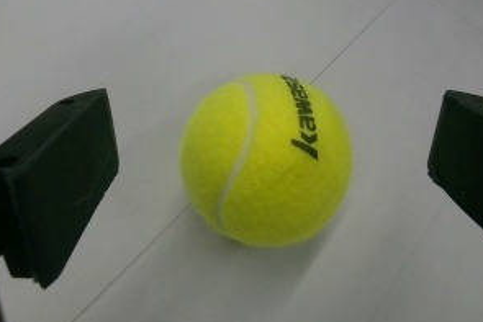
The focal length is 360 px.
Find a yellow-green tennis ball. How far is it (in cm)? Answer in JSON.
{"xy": [266, 151], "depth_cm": 11.1}
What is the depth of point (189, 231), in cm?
15.8
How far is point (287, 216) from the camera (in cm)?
11.5
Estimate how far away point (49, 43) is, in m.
0.188
